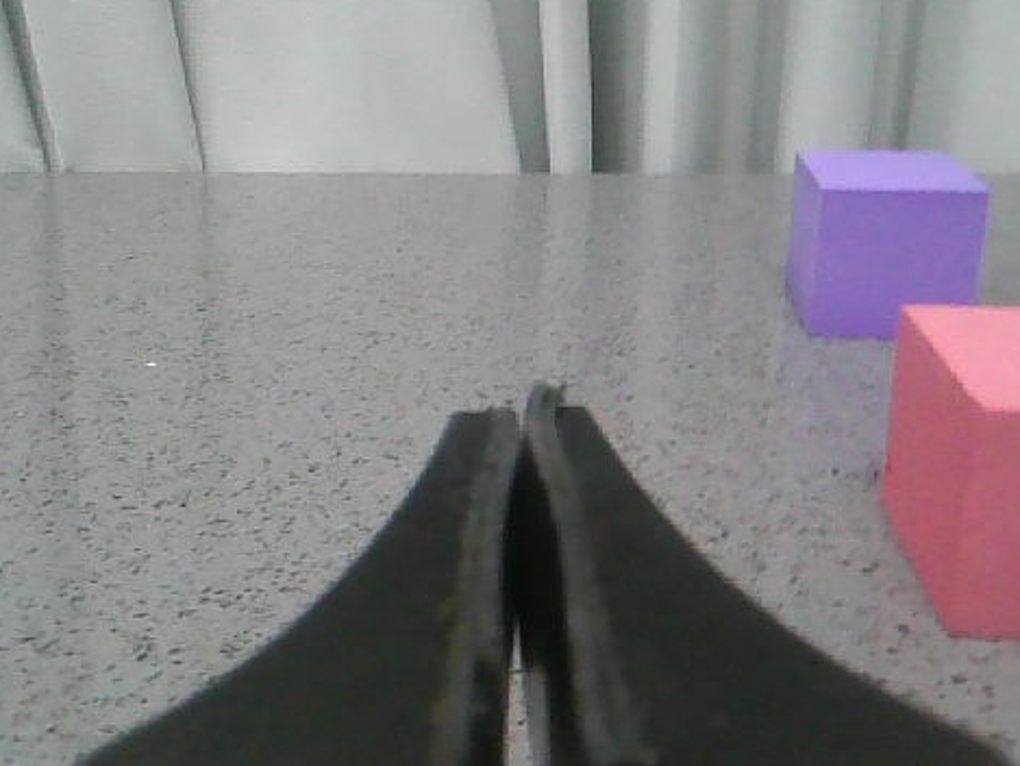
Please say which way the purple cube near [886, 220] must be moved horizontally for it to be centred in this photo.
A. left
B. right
A
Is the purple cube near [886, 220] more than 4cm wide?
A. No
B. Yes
B
